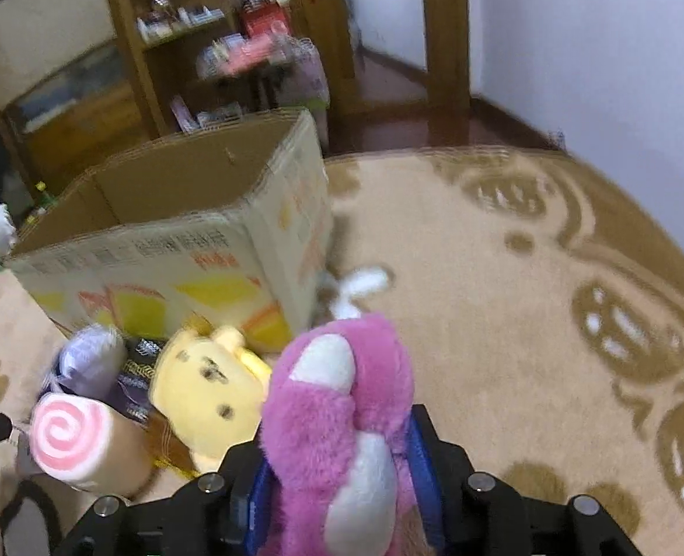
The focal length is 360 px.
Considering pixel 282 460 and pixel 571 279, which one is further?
pixel 571 279

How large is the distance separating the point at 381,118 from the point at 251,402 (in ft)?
6.62

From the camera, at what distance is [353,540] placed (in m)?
0.07

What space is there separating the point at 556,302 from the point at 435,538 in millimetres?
209

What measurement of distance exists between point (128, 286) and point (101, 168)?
191mm

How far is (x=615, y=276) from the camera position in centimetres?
23.5

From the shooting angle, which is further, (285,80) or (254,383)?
(285,80)

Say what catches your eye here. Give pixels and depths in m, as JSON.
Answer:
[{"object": "pink plush bear", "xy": [336, 489], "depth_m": 0.080}]

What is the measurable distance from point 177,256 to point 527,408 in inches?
8.16

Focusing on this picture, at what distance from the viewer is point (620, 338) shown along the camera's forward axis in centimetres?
19.4

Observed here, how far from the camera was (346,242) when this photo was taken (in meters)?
0.30

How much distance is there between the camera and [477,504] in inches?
2.44

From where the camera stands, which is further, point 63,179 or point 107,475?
point 63,179

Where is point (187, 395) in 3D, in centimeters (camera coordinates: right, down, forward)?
(-8.0, 5.8, 16.5)

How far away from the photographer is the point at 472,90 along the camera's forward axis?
1841 millimetres

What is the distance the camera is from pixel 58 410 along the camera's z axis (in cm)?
15.7

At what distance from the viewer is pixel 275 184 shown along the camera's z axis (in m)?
0.18

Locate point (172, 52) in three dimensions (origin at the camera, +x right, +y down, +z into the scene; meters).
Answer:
(-0.681, -0.943, 1.144)
